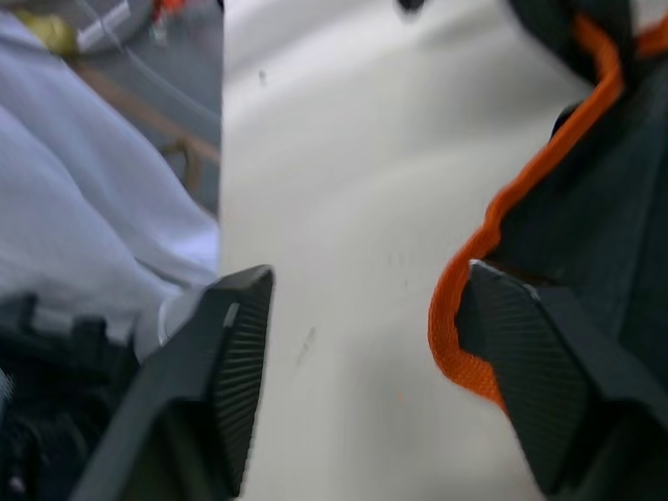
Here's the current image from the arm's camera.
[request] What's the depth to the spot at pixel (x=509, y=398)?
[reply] about 8.2 cm
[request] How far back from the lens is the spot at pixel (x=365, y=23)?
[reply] about 25.2 cm
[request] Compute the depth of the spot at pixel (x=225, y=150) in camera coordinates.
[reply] about 25.2 cm
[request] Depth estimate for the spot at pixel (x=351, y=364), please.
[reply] about 14.3 cm
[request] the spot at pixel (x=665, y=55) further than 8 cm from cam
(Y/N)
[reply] Y
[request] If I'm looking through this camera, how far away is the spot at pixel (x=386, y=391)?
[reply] about 13.1 cm
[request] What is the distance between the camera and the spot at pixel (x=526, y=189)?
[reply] about 12.3 cm
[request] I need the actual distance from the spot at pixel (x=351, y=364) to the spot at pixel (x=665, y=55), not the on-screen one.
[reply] about 15.5 cm
